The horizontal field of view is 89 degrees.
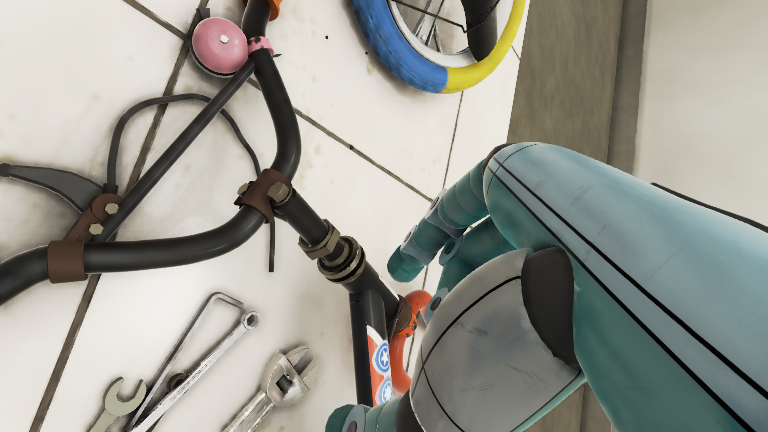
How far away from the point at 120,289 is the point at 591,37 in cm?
149.2

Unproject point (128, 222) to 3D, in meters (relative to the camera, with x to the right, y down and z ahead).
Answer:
(-0.186, 0.005, 0.283)

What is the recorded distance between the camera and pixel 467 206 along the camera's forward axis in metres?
0.164

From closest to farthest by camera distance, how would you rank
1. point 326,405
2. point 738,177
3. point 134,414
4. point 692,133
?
point 134,414
point 326,405
point 738,177
point 692,133

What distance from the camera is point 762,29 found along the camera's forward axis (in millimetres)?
1359

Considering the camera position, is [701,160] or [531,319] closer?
[531,319]

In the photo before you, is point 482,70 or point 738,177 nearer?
point 482,70

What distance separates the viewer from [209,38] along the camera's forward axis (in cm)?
29.0

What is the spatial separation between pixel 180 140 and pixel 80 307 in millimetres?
131

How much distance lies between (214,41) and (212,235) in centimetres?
14.7

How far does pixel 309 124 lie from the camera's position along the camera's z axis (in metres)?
0.406

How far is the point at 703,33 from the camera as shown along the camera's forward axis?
147.1 cm

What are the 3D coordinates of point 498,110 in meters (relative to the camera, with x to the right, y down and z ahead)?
(0.223, -0.205, 0.758)

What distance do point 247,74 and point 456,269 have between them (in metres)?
0.234

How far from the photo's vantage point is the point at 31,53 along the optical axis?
241 mm

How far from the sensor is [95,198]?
23.8cm

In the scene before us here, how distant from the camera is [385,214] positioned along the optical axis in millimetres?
504

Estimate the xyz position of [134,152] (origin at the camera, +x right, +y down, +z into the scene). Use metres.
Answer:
(-0.182, -0.046, 0.285)

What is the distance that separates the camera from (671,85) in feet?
4.861

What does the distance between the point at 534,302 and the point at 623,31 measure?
202.3 centimetres

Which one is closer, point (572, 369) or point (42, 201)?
point (572, 369)

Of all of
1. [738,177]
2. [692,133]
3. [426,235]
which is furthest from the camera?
[692,133]

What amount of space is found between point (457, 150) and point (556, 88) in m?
0.560
